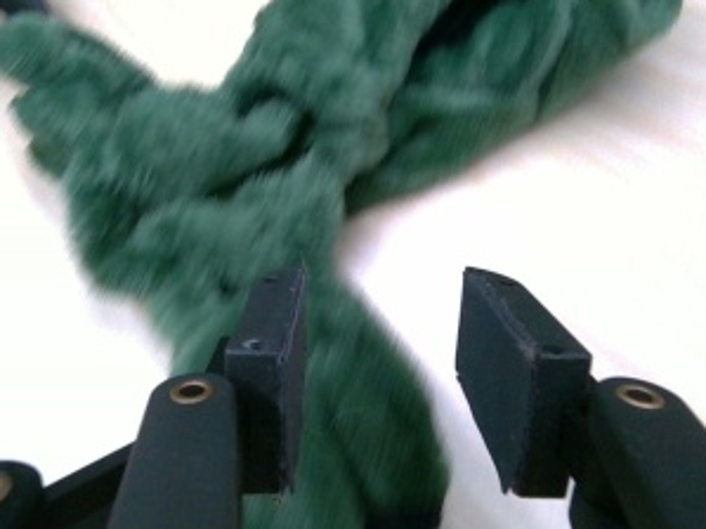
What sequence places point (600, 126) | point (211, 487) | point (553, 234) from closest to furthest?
1. point (211, 487)
2. point (553, 234)
3. point (600, 126)

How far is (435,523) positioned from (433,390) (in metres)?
0.044

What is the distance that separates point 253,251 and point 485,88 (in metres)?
0.102

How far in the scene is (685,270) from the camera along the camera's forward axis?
17.5cm

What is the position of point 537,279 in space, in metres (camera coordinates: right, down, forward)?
(0.061, 0.005, 0.174)

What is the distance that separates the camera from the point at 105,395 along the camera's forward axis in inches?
6.08

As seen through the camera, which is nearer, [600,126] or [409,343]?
[409,343]

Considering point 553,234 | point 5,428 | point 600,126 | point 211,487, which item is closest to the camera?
point 211,487

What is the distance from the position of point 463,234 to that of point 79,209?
0.421ft

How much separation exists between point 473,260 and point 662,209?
0.073 metres

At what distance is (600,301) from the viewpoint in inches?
6.68

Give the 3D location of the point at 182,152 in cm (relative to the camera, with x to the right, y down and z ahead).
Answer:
(-5.4, -3.5, 16.0)

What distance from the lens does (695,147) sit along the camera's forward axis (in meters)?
0.203

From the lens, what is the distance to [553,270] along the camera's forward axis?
0.176 m

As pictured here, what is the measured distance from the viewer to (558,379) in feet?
0.231

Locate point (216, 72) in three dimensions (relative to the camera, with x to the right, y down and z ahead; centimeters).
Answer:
(-6.3, -8.8, 23.3)

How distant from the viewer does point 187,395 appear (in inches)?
2.63

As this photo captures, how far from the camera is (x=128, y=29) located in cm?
25.4

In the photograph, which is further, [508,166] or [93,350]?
[508,166]

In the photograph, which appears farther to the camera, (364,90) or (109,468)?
(364,90)

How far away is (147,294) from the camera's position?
6.40 inches

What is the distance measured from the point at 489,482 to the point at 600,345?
0.056m

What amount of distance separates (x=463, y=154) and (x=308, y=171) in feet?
0.211
